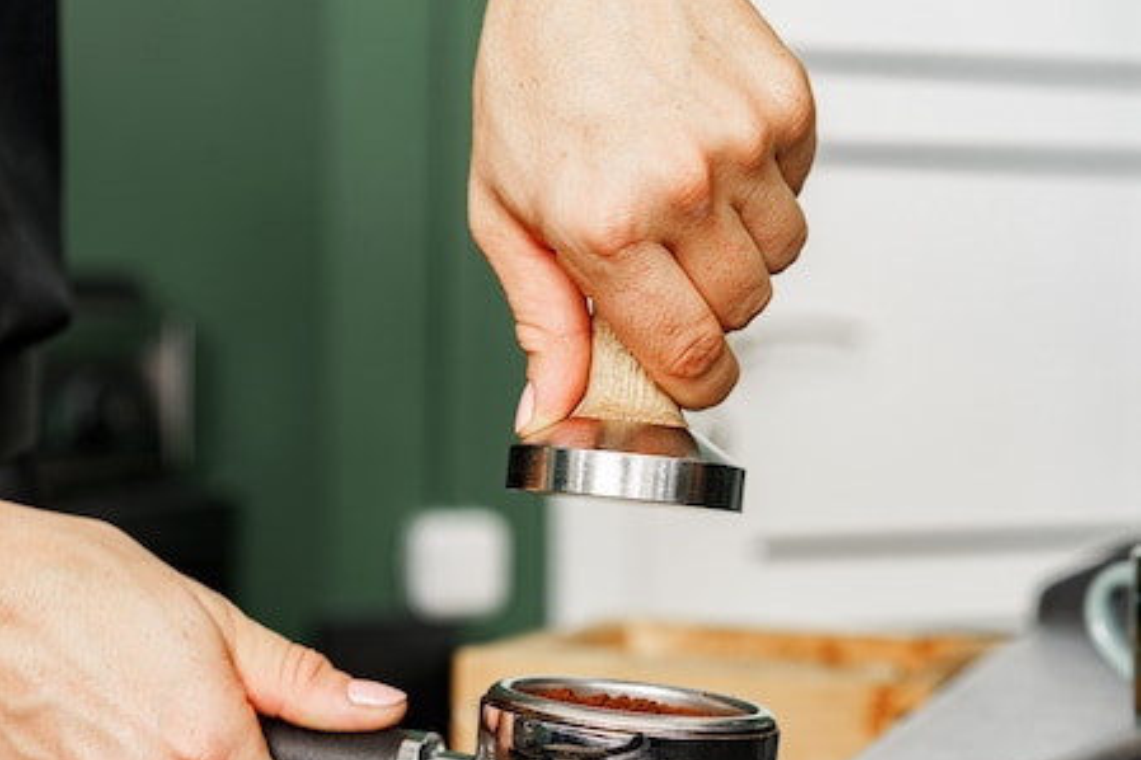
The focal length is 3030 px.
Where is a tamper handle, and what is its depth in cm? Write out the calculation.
Location: (623, 387)
Opposite edges: (595, 316), (677, 428)
Size in pixels = sqrt((677 - 595)**2 + (428 - 316)**2) = 139 px
Physical size ~ 3.5 cm
Depth = focal length * physical size / size in pixels = 3030 * 3.5 / 139 = 76.3 cm
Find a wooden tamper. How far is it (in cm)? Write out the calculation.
Location: (626, 443)
Opposite edges: (512, 446), (743, 471)
Size in pixels = sqrt((743 - 512)**2 + (471 - 446)**2) = 232 px
Physical size ~ 5.6 cm
Depth = focal length * physical size / size in pixels = 3030 * 5.6 / 232 = 73.1 cm
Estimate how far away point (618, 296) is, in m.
0.751
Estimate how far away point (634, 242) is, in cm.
73.6
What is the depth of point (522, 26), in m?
0.762
